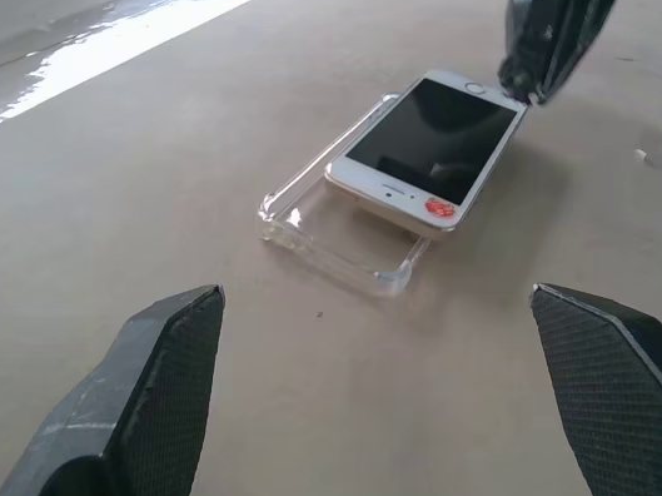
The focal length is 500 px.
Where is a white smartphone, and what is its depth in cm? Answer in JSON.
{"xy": [417, 168], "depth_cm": 19.5}
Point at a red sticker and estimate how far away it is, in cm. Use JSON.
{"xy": [434, 206], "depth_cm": 18.0}
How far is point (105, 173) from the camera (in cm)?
19.0
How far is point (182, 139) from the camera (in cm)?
21.1
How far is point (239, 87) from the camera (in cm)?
24.7
